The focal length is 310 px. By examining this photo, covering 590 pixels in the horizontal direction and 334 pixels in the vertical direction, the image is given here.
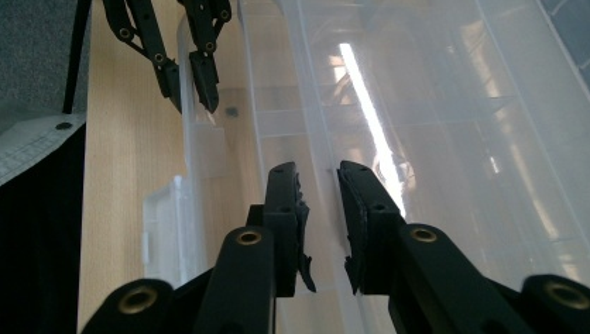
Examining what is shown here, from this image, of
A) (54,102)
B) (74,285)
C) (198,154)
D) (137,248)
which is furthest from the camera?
(54,102)

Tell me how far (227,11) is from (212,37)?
0.02m

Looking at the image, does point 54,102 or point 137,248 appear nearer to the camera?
point 137,248

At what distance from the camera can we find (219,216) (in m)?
0.26

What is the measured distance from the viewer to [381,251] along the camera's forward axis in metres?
0.08

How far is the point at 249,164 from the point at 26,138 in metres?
0.24

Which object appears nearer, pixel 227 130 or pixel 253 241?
pixel 253 241

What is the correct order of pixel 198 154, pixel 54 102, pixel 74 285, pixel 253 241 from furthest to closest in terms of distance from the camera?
pixel 54 102 > pixel 74 285 > pixel 198 154 > pixel 253 241

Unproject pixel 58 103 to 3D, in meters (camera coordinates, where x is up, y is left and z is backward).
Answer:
(0.190, 0.707, -0.902)

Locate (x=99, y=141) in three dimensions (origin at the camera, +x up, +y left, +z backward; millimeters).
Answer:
(22, 172, -267)

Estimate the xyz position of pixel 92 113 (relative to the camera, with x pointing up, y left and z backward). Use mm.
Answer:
(49, 184, -274)

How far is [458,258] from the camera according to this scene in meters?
0.06

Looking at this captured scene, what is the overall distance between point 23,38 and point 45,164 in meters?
0.97

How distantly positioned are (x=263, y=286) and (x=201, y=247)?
0.12m

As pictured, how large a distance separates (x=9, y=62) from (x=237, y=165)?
3.558 ft

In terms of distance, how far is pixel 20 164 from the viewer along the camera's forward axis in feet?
0.96

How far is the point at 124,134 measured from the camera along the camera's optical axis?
273 mm

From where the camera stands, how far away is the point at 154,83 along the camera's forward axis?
297mm

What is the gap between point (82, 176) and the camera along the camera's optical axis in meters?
0.33

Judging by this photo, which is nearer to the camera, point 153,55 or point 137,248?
point 153,55

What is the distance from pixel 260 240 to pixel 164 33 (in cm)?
32.2

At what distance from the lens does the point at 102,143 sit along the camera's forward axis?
26.7 centimetres

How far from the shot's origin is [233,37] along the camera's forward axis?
0.34 m
